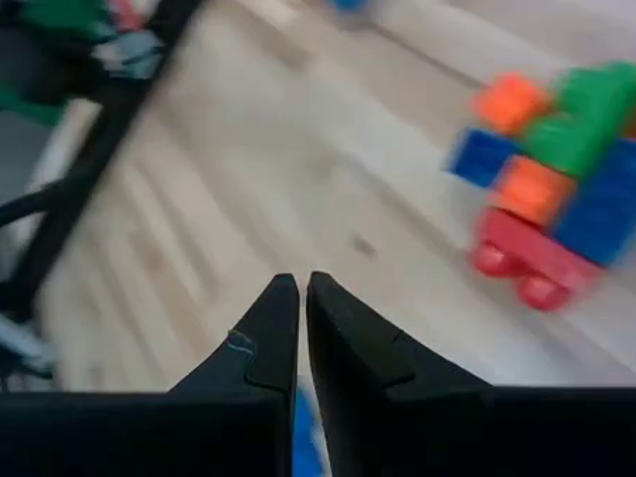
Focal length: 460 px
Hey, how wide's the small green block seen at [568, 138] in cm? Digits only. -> 3.9
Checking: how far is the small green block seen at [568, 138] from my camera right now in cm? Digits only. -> 25.3
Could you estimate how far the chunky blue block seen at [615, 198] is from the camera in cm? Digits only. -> 24.3
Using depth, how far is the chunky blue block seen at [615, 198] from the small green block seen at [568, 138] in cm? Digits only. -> 4.0
